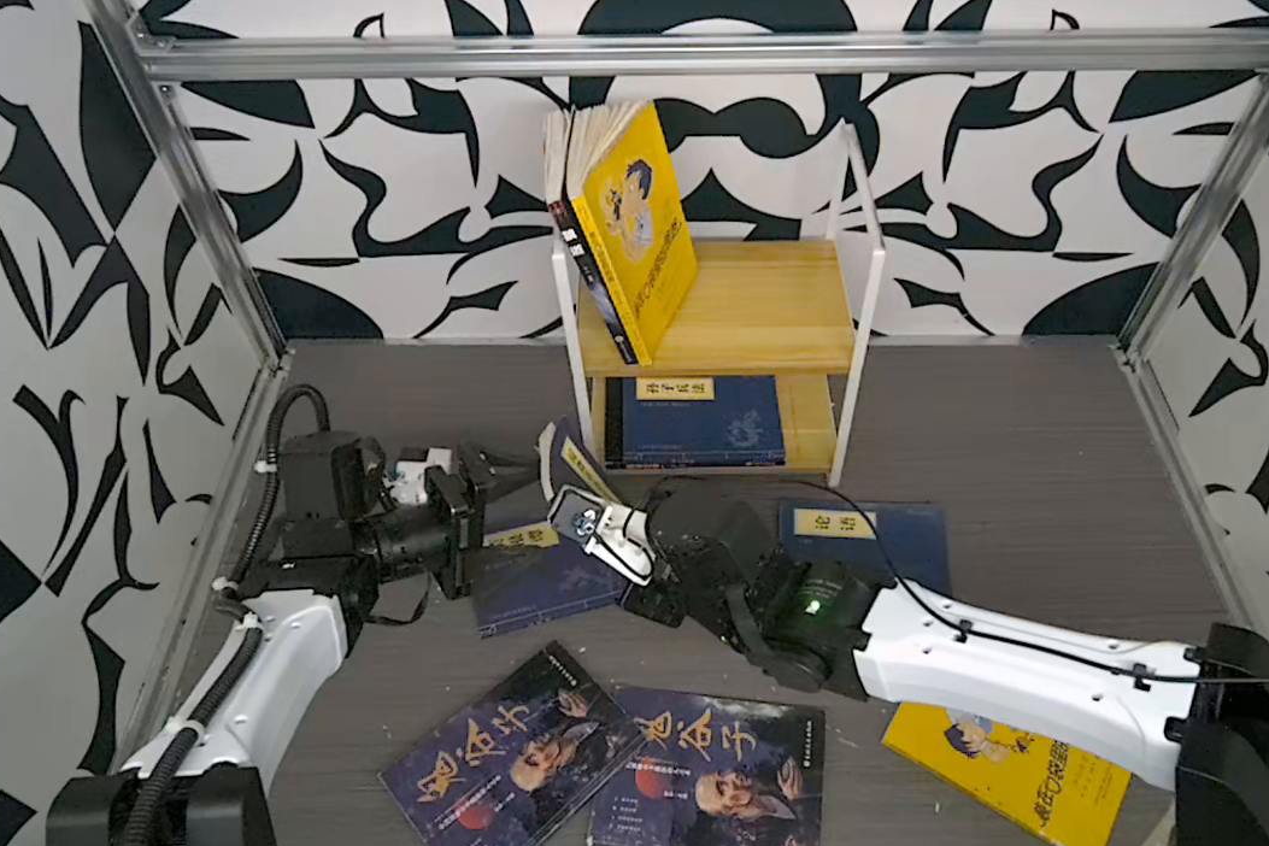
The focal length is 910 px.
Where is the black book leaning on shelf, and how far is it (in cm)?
(565, 211), 78.4 cm
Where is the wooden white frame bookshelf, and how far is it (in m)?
(759, 363), 0.942 m
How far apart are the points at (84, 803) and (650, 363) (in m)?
0.615
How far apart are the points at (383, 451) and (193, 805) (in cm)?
33.5
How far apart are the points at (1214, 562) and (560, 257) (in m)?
0.842
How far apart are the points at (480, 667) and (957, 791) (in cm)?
48.7
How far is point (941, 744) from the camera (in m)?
0.882
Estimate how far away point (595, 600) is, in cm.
99.0
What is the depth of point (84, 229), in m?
0.909
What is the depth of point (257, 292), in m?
1.207
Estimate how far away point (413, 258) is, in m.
1.181
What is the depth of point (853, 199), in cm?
112.7
